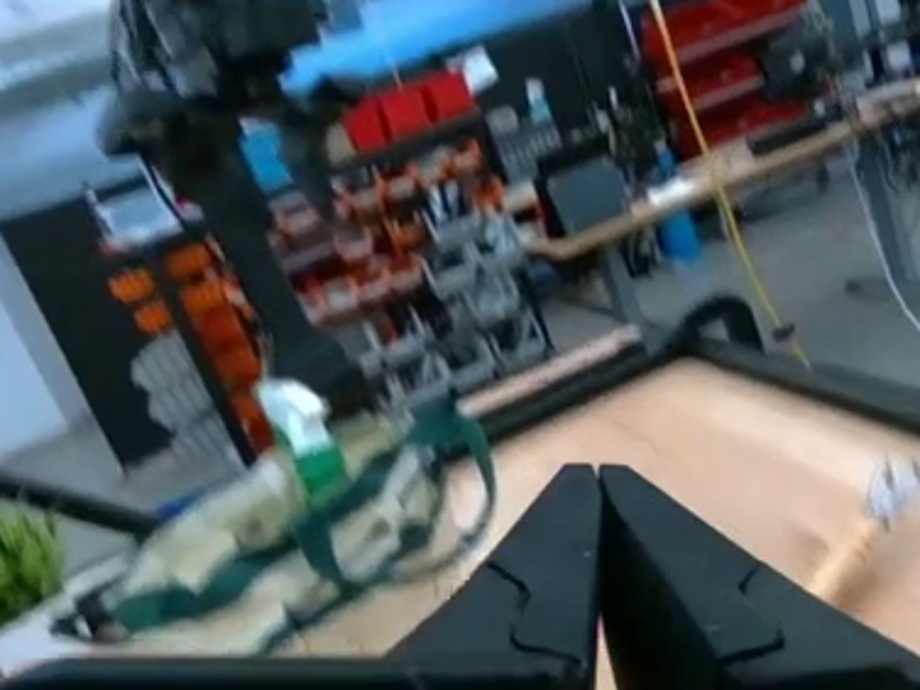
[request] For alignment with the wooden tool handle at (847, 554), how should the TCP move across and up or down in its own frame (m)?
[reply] Move 0.164 meters right and 0.184 meters down.
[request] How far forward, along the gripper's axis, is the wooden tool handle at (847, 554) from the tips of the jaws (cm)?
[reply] About 25.4 centimeters, forward only.
